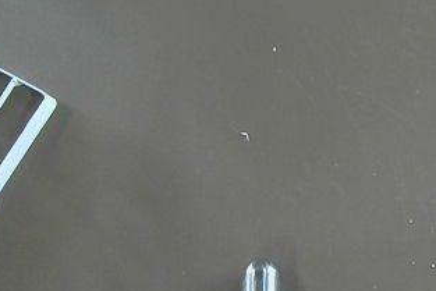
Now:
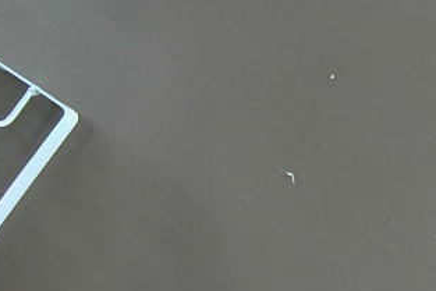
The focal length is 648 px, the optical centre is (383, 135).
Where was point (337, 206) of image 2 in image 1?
[287, 156]
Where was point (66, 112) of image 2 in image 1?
[45, 98]
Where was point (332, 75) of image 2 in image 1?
[274, 48]
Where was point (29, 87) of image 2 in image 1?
[12, 78]
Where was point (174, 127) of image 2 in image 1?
[141, 103]
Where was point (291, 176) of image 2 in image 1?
[246, 135]
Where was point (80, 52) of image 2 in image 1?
[54, 47]
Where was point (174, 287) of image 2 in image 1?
[151, 237]
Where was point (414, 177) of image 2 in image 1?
[351, 126]
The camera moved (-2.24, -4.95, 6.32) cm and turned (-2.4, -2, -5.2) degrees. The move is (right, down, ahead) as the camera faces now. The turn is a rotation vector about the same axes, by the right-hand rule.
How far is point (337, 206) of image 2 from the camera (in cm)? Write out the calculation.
Same point in image 1: (287, 156)
Lens distortion: small
Without the rotation = (287, 156) rotated by (2.4, 2, 5.2) degrees = (310, 121)
Parallax in y = 121 - 206 = -85 px
Pixels from centre = 121 - 135 = -14 px
Depth = (focal length · move down - pixels from centre · move ahead) / parallax = (648 · (-4.95) - (-14) · 6.32) / (-85) = (-3207.6 - (-88.48)) / (-85) = -3119.12 / (-85) = 36.7 cm
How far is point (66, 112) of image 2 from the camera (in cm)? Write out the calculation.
Same point in image 1: (45, 98)
Lens distortion: small
Without the rotation = (45, 98) rotated by (2.4, 2, 5.2) degrees = (78, 42)
Parallax in y = 42 - 112 = -70 px
Pixels from centre = 42 - 135 = -93 px
Depth = (focal length · move down - pixels from centre · move ahead) / parallax = (648 · (-4.95) - (-93) · 6.32) / (-70) = (-3207.6 - (-587.76)) / (-70) = -2619.84 / (-70) = 37.4 cm
